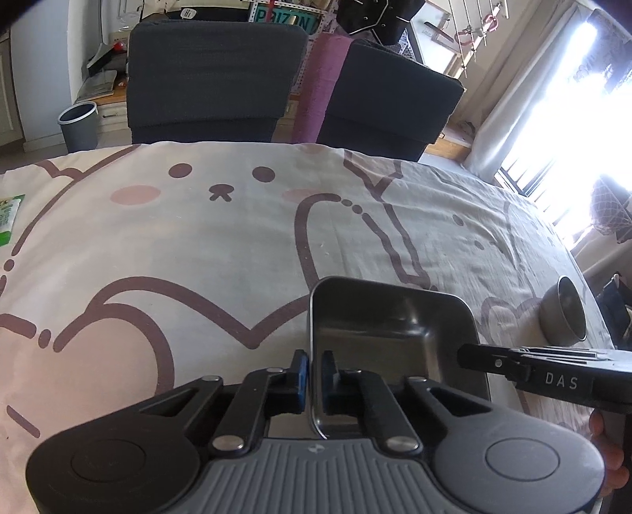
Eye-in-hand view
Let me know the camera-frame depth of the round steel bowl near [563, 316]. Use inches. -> 10.6 inches
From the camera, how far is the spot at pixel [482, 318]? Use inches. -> 11.0 inches
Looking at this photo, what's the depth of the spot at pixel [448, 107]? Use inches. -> 28.3 inches
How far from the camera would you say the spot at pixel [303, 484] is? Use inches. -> 1.9 inches
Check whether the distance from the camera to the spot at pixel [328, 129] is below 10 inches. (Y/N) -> N
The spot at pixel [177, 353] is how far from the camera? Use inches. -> 7.0 inches
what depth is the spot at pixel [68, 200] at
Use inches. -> 8.0 inches
